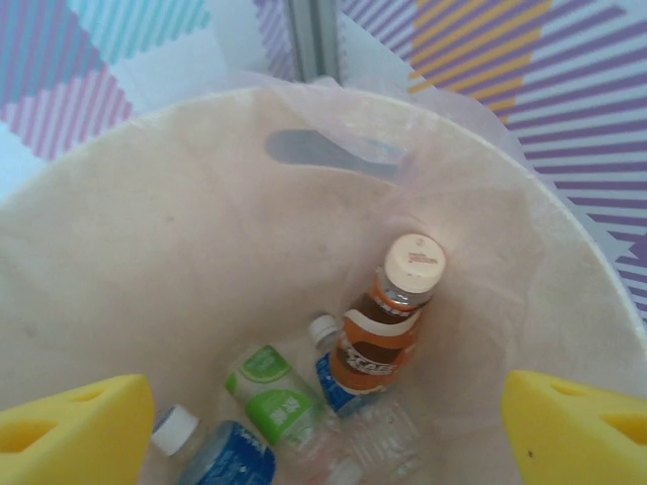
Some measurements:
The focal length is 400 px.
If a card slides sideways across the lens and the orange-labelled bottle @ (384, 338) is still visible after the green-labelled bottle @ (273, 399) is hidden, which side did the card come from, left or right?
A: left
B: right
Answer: A
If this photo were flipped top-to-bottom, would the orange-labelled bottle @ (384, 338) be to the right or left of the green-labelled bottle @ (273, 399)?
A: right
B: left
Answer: A
